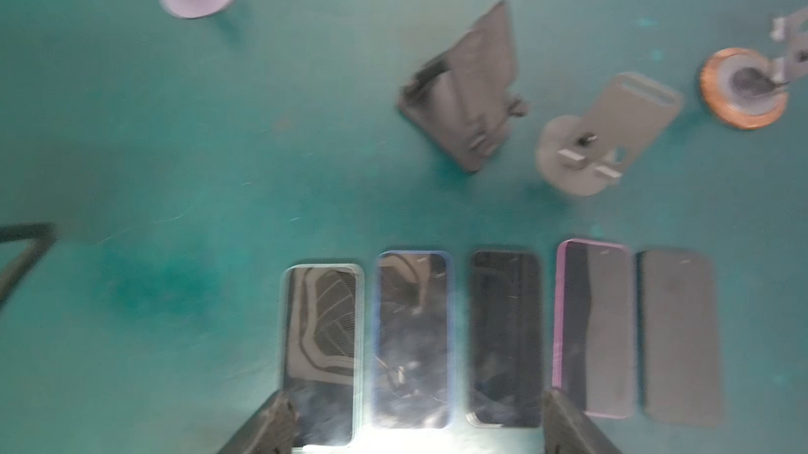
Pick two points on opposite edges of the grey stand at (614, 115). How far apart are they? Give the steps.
Physical span ≈ 12.2 cm
Edges: (552, 185), (648, 78)
Apparent span = √((648 − 552)² + (185 − 78)²) = 144 px
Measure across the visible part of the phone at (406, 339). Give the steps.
Physical span ≈ 7.1 cm
Edges: (374, 339), (450, 340)
Apparent span = √((450 − 374)² + (340 − 339)²) = 76 px
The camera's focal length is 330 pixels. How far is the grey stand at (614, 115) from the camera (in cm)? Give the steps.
Distance = focal length × physical span / apparent span = 330 × 12.2 / 144 = 28.0 cm
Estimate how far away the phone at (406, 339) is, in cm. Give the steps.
Distance = focal length × physical span / apparent span = 330 × 7.1 / 76 = 30.8 cm
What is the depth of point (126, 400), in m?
0.296
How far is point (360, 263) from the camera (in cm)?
32.7
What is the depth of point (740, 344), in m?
0.321
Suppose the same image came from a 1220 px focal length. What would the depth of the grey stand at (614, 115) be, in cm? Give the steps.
Distance = focal length × physical span / apparent span = 1220 × 12.2 / 144 = 103.4 cm
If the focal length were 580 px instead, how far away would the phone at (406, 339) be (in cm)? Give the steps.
Distance = focal length × physical span / apparent span = 580 × 7.1 / 76 = 54.2 cm
